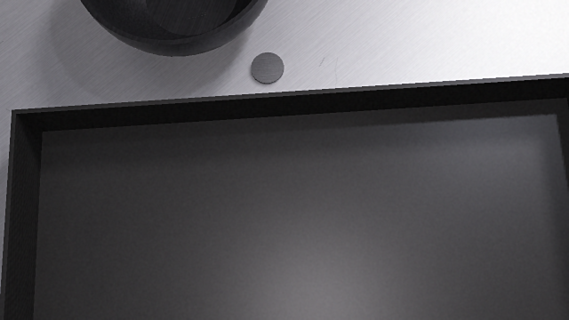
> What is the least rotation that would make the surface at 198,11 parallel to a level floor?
0°
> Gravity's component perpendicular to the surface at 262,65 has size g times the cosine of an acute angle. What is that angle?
0°
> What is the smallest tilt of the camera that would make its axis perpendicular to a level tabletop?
15°
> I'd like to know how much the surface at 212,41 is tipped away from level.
85°
